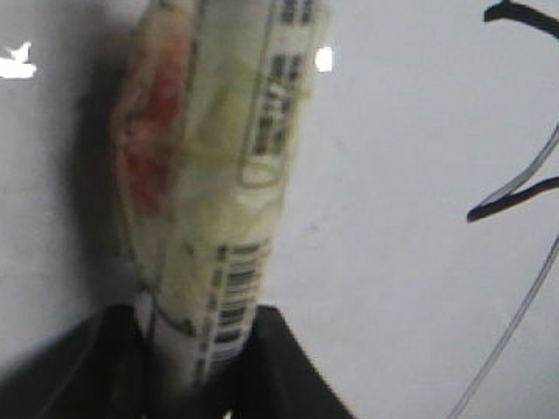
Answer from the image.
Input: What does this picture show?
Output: A blurry, pale yellowish item with barcode-like dark stripes and a reddish patch is seen close up at your dark gripper, against a whitish surface with black curved shapes and thin lines at the right.
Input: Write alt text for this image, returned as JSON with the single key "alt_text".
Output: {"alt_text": "Blurry close-up of a pale yellow item with dark barcode-like stripes at a dark gripper, over a whitish surface"}
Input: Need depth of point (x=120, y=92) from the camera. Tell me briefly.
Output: About 10.0 cm.
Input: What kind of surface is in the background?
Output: A plain whitish-grey surface
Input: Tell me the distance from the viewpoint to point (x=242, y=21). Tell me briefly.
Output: 7.6 cm from the camera.
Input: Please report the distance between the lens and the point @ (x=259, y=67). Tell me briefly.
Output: The camera is 7.9 cm from the point @ (x=259, y=67).
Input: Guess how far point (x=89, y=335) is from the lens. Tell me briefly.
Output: The depth is 12.3 cm.
